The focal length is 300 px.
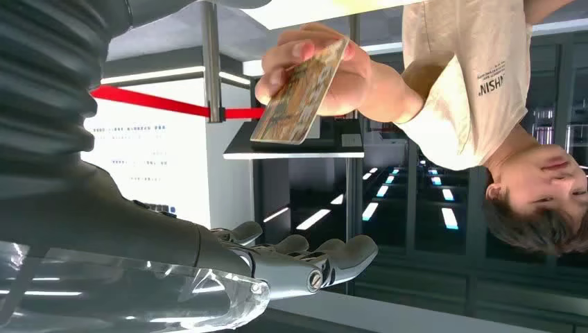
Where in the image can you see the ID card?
[299,94]

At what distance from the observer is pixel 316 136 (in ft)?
3.465

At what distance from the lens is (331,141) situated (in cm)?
102.9
